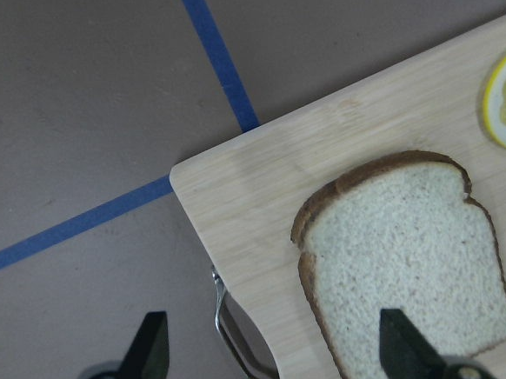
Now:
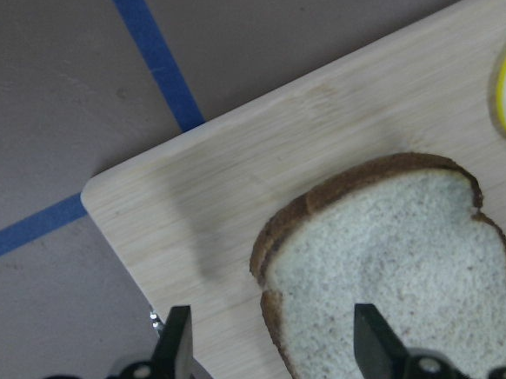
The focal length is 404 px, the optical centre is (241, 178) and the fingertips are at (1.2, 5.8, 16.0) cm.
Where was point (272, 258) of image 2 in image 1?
[309, 227]
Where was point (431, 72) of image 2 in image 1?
[432, 90]
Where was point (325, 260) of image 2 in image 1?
[349, 231]
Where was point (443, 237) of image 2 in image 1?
[441, 216]
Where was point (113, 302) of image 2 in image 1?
[182, 264]
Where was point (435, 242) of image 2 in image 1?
[434, 220]
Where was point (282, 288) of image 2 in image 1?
[316, 251]
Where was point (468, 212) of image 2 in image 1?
[460, 197]
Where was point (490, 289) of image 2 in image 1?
[481, 260]
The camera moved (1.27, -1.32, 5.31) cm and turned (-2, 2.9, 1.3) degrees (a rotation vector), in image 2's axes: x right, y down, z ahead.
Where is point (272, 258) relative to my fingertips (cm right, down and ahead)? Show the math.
Match in image 1: (309, 227)
Lens distortion: small
With the camera's turn undone = (309, 227) rotated by (2, -2.9, -1.3) degrees = (289, 211)
Parallax in y = 211 − 258 = -47 px
Pixels from centre = 211 − 178 = 33 px
Depth = (focal length × move down − pixels from centre × move ahead) / parallax = (404 × (-1.32) − 33 × 5.31) / (-47) = (-533.28 − 175.23) / (-47) = -708.51 / (-47) = 15.1 cm
Right of the camera = (x − centre x) × depth / focal length = (272 − 241) × 15.1 / 404 = 1.2 cm
Down from the camera = (y − centre y) × depth / focal length = (258 − 178) × 15.1 / 404 = 3.0 cm
From the fingertips = (right, down, depth) − fingertips = (1.2, 3.0, 15.1) − (1.2, 5.8, 16.0) = (0.0, -2.8, -0.9) cm
Is that point where the fingertips would close? no
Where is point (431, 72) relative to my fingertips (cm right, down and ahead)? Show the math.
Match in image 1: (432, 90)
Lens distortion: small
With the camera's turn undone = (432, 90) rotated by (2, -2.9, -1.3) degrees = (407, 73)
Parallax in x = 407 − 431 = -24 px
Pixels from centre = 407 − 241 = 166 px
Depth = (focal length × move right − pixels from centre × move ahead) / parallax = (404 × 1.27 − 166 × 5.31) / (-24) = (513.08 − 881.46) / (-24) = -368.38 / (-24) = 15.3 cm
Right of the camera = (x − centre x) × depth / focal length = (431 − 241) × 15.3 / 404 = 7.2 cm
Down from the camera = (y − centre y) × depth / focal length = (72 − 178) × 15.3 / 404 = -4.0 cm
From the fingertips = (right, down, depth) − fingertips = (7.2, -4.0, 15.3) − (1.2, 5.8, 16.0) = (6.0, -9.8, -0.7) cm
Is that point where the fingertips would close? no
